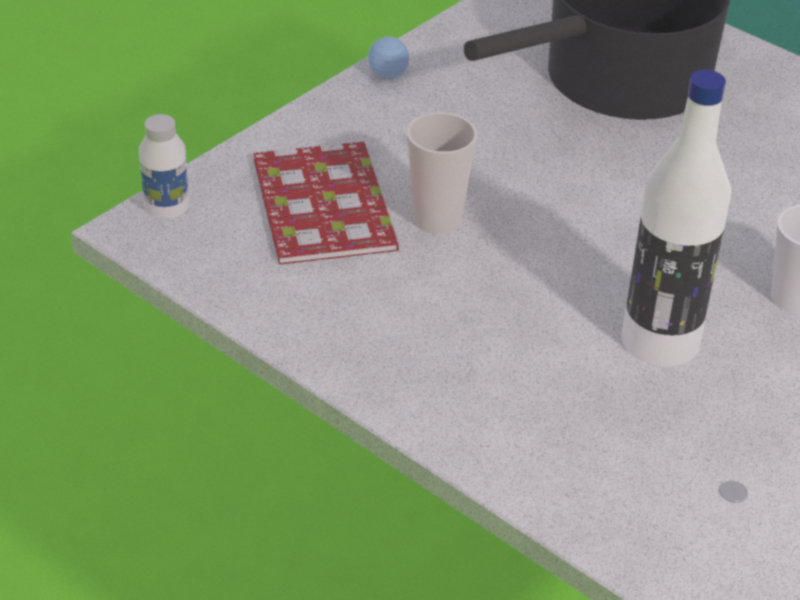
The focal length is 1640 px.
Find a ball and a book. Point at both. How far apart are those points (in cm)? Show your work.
Ball: pixel (388, 57), depth ~ 187.5 cm
Book: pixel (324, 203), depth ~ 171.5 cm
Difference across the image ~ 18.9 cm
Depth difference = 187.5 - 171.5 = 16.0 cm
Total distance = sqrt(difference across the image**2 + depth difference**2) = sqrt(18.9**2 + 16.0**2) = 24.8 cm
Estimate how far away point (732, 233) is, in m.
1.712
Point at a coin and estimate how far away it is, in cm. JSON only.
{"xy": [733, 491], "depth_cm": 143.8}
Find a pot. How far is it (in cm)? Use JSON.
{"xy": [621, 57], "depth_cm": 180.8}
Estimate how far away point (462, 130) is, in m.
1.667
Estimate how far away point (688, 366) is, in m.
1.559
